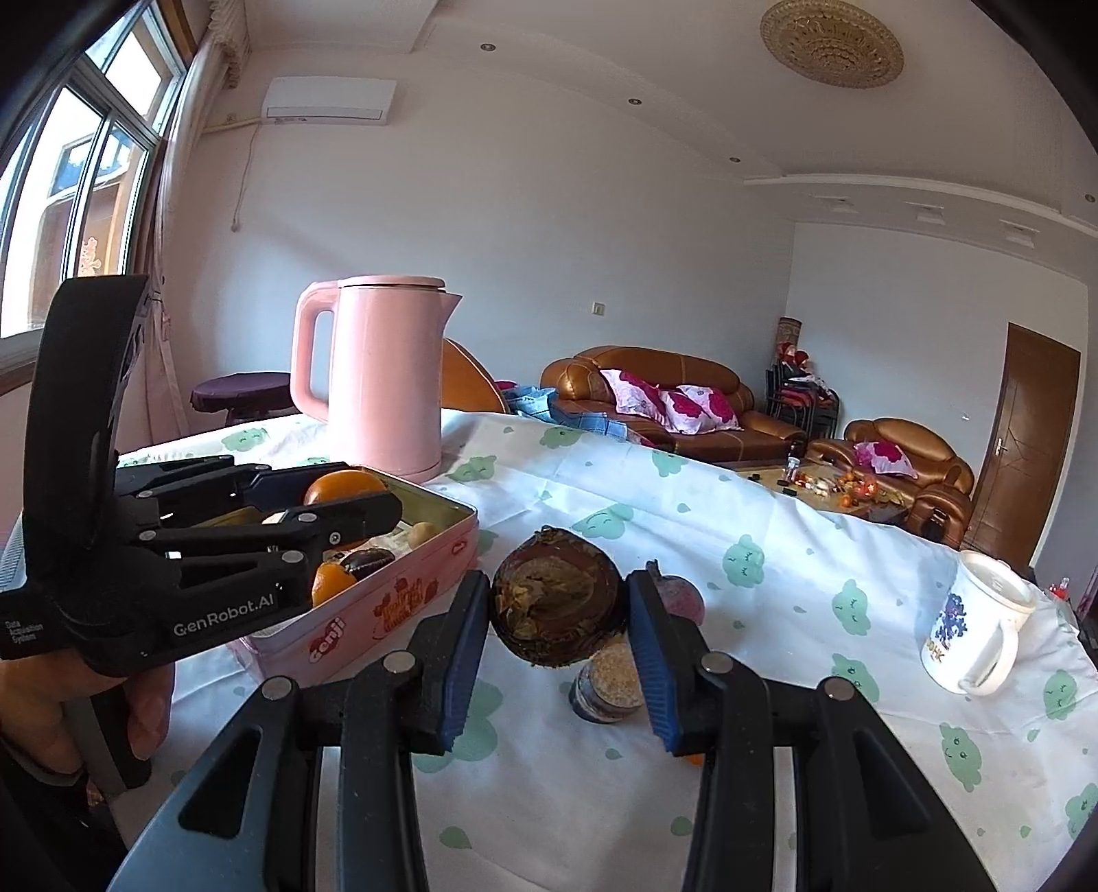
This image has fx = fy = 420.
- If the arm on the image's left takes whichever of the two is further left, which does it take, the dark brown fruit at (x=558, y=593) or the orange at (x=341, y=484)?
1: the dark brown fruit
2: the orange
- 2: the orange
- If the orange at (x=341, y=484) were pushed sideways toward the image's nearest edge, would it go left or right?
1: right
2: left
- 2: left
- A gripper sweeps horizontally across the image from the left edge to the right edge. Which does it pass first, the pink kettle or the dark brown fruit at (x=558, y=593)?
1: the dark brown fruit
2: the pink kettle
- 2: the pink kettle
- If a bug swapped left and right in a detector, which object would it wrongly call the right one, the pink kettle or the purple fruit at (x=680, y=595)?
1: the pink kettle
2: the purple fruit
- 1: the pink kettle
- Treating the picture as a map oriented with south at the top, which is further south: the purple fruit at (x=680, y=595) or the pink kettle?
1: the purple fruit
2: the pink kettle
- 2: the pink kettle
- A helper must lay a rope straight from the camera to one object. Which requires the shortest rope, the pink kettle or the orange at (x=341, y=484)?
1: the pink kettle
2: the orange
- 2: the orange
